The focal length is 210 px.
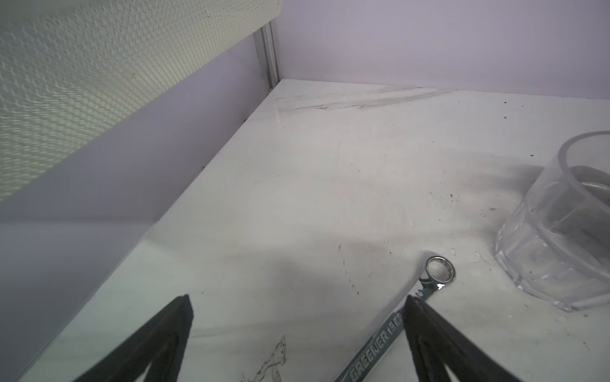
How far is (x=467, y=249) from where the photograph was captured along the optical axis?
0.185 metres

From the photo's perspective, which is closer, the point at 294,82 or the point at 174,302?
the point at 174,302

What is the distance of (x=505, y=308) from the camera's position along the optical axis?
0.509 ft

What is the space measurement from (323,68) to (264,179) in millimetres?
290

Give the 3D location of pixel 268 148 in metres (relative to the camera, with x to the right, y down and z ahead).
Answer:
(-0.046, -0.054, 0.311)

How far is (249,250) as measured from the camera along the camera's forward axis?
8.30 inches

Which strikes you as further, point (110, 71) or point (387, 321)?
point (387, 321)

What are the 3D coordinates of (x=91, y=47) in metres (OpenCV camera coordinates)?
(-0.087, -0.055, 0.090)

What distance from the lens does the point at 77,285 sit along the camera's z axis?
212 millimetres

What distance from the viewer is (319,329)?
0.161 meters

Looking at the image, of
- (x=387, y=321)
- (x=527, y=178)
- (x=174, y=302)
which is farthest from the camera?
(x=527, y=178)

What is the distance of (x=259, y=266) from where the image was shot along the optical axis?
0.199 m

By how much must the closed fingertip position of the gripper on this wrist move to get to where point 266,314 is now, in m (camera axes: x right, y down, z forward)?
(-0.026, 0.044, 0.078)

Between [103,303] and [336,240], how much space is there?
22.0 centimetres

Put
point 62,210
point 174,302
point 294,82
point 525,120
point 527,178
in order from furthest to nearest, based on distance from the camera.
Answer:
point 294,82, point 525,120, point 527,178, point 62,210, point 174,302

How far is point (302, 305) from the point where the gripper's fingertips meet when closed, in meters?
0.087

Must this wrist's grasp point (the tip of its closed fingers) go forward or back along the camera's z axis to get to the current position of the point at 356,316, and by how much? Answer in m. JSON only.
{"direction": "forward", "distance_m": 0.069}

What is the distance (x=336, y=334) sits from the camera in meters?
0.158

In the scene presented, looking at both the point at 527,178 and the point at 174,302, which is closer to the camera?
the point at 174,302

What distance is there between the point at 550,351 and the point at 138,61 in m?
0.296

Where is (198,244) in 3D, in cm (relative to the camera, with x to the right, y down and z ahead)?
(-10.5, 5.5, 22.2)

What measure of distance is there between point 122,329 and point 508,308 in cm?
30.1

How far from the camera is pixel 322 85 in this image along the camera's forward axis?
41.9cm

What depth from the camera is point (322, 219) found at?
0.732 ft

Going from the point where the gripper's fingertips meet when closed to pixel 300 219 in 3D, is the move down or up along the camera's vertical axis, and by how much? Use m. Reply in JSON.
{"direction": "up", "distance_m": 0.020}

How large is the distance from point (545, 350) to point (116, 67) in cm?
29.4

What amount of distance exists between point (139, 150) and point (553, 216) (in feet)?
1.184
